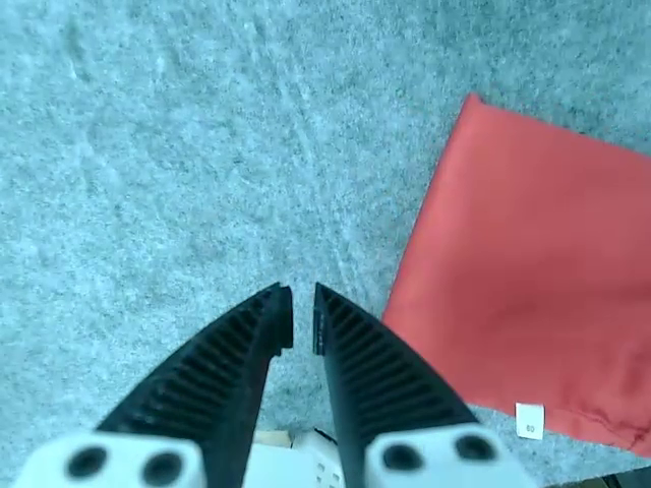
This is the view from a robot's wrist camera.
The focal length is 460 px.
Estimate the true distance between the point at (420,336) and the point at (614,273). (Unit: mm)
Approx. 91 mm
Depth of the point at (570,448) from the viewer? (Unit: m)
Approx. 0.254 m
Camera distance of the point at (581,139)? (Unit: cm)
Approx. 19.1 cm
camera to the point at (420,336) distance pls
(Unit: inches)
Approx. 8.6 in
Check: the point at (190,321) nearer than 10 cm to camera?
No
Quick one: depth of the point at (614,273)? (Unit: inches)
Approx. 8.2 in
